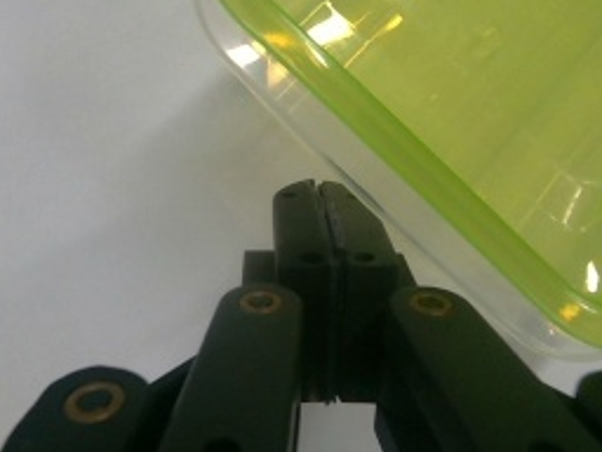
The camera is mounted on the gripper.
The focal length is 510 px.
<question>How far does the surface at <480, 269> lie from the point of view of this shot?</question>
<answer>12.9 cm</answer>
<question>Please determine how far apart the surface at <8, 194> and the surface at <3, 413> are.</question>
<answer>4.9 cm</answer>
<question>How far does the camera sit from the surface at <3, 413>?</question>
<answer>10.9 cm</answer>
<question>How far away from the viewer does the surface at <224, 116> sit?</question>
<answer>13.0 cm</answer>
<question>In three-dimensional space, how far apart are the surface at <224, 116> and the surface at <175, 340>?</question>
<answer>5.7 cm</answer>
<question>If you measured straight from the surface at <358, 295> to the surface at <372, 448> with a ruler, what would you get?</question>
<answer>6.1 cm</answer>
<question>does the surface at <175, 340> exceed 8.7 cm in distance from the camera</question>
<answer>yep</answer>
